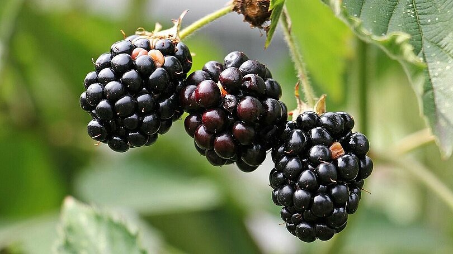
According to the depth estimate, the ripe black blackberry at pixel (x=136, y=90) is 16.9 cm from the camera.
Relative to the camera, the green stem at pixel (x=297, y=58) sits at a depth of 18.3 cm.
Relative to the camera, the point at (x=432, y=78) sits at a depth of 15.9 cm.
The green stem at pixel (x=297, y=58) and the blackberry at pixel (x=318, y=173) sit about 3.0 cm from each other.
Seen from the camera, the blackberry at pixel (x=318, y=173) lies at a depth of 16.3 cm.
